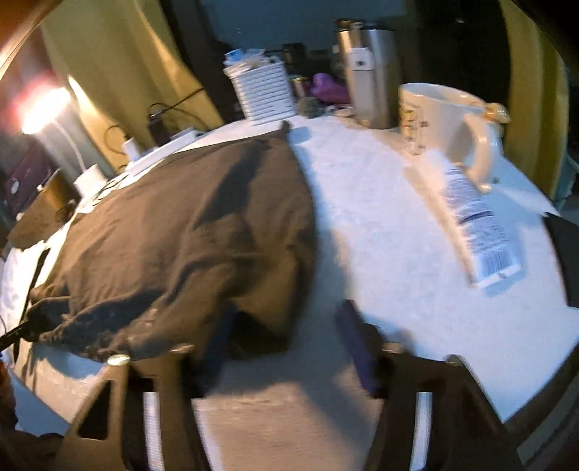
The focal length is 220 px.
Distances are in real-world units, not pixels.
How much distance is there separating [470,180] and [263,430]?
0.740 ft

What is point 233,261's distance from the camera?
6.12 inches

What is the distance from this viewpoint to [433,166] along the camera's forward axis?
0.147 m

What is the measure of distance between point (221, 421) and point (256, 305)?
7.6cm

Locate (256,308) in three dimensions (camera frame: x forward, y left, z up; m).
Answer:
(0.128, 0.019, -0.036)

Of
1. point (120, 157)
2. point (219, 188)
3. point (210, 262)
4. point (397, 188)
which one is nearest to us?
point (210, 262)

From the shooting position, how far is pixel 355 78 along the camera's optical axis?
0.690ft

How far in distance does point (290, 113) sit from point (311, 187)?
0.260 m

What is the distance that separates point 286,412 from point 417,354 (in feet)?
0.253

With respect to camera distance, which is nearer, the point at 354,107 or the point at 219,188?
the point at 219,188

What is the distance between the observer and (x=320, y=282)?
142 mm

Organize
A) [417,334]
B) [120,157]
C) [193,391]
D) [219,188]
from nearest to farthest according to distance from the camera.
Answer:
[193,391]
[417,334]
[219,188]
[120,157]

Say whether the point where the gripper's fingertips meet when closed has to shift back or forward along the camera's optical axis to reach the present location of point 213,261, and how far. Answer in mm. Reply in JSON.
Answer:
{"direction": "forward", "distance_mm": 27}

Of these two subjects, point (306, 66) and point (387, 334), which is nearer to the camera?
point (387, 334)

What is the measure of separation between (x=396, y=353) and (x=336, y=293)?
6.9 centimetres

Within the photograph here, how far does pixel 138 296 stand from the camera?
155 millimetres

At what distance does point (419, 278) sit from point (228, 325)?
11.6 centimetres

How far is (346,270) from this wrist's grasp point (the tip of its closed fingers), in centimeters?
4.6

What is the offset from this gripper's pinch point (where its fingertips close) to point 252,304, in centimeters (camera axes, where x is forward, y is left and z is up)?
(0.1, 2.2, 0.2)

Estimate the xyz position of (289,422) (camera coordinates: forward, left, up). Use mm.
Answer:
(91, -1, -92)

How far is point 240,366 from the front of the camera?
118 mm

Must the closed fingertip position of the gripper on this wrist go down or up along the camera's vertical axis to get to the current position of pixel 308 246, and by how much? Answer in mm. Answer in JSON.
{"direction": "up", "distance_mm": 37}

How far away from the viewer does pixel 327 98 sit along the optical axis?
0.330 metres

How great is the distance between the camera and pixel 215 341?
8.2 cm

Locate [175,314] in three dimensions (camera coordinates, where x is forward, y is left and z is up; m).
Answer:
(0.128, 0.073, -0.044)

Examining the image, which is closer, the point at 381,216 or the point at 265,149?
the point at 381,216

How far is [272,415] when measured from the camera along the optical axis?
9.5 centimetres
